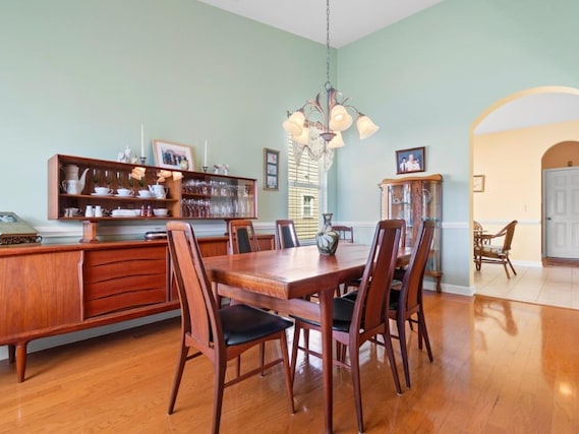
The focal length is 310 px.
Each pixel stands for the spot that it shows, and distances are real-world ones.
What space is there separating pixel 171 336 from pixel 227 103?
273cm

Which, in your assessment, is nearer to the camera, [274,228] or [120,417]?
[120,417]

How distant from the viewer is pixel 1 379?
6.95ft

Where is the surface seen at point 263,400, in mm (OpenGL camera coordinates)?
(-150, -1051, -1785)

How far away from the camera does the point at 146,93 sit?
3.19 metres

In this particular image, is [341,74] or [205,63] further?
[341,74]

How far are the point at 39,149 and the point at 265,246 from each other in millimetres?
2293

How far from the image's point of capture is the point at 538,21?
3495 mm

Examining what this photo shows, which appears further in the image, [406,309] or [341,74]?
[341,74]

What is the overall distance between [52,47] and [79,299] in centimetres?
211

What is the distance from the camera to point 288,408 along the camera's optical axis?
1711 millimetres

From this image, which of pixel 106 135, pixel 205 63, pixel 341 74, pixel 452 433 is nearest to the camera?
pixel 452 433

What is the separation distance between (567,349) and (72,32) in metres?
4.83

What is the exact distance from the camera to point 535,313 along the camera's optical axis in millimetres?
3215

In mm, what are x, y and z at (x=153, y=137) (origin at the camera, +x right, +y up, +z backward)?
(-1395, 813, -3223)

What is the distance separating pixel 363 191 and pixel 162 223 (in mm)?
3164

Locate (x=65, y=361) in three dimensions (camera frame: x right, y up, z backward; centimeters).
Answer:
(-167, -108, -236)

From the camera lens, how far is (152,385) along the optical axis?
198cm

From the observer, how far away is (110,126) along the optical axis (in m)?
2.95

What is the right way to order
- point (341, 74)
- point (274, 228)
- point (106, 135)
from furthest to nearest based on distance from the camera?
1. point (341, 74)
2. point (274, 228)
3. point (106, 135)

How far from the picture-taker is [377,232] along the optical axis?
1550 mm

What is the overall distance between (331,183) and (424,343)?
3.38m

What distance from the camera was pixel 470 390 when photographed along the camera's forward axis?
184 cm
